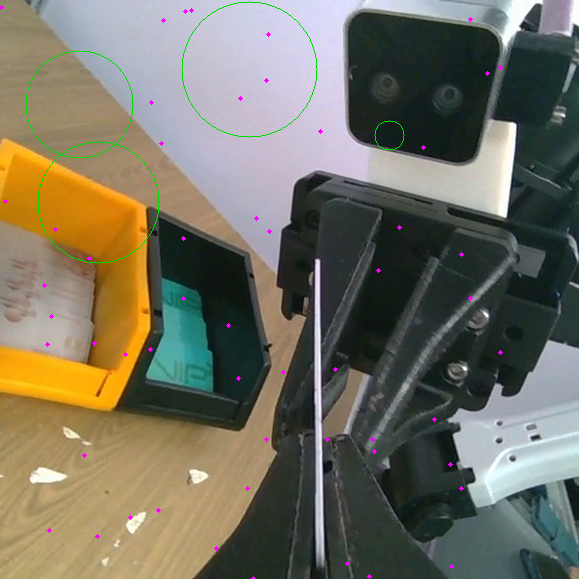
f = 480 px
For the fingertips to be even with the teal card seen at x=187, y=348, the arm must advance 32 cm.
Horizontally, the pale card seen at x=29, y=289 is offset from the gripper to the left.
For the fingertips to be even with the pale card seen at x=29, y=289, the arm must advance 27 cm.
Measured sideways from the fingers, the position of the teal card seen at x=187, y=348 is 12 cm left.
